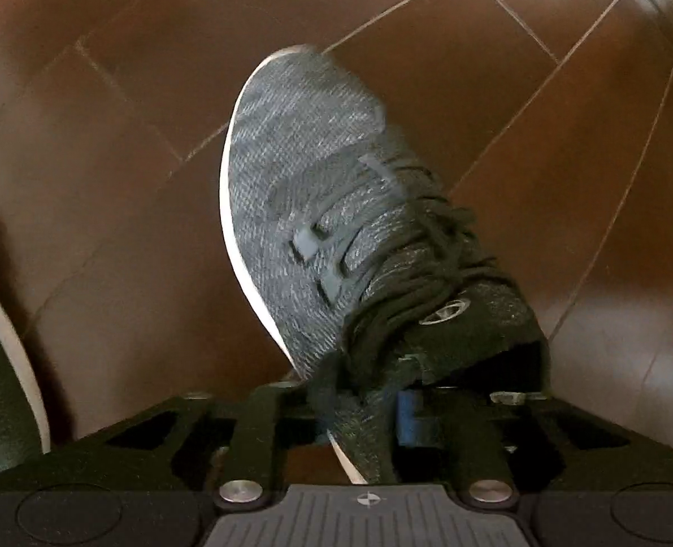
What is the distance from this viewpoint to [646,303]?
297mm

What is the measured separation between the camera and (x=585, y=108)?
301 mm

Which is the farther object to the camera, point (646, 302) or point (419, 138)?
point (646, 302)

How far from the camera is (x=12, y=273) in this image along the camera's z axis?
0.188 metres

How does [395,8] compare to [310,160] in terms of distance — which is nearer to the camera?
[310,160]

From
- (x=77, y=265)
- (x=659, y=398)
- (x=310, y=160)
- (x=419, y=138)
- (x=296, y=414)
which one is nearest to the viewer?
(x=296, y=414)

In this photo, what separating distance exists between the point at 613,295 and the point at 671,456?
283 millimetres

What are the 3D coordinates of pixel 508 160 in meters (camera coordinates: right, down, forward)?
(0.119, -0.079, 0.271)

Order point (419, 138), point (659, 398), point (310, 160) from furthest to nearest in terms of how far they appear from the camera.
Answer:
point (659, 398)
point (419, 138)
point (310, 160)

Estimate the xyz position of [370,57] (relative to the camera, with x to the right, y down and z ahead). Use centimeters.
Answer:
(2.0, -14.0, 25.2)

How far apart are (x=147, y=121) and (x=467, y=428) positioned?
225 millimetres

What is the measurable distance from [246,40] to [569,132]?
0.254 meters

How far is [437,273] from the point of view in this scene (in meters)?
0.128

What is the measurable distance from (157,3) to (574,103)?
0.331 meters

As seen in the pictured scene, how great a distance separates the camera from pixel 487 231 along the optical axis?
0.258 metres

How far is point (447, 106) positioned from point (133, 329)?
236mm

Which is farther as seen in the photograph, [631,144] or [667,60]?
[667,60]

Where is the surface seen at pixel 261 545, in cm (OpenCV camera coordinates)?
(-1.2, 4.0, 5.4)

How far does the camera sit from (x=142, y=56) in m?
0.216

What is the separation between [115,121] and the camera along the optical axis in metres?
0.210

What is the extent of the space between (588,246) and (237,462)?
11.94 inches

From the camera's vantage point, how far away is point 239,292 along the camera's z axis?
219mm

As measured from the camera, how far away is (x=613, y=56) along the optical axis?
32.7 cm
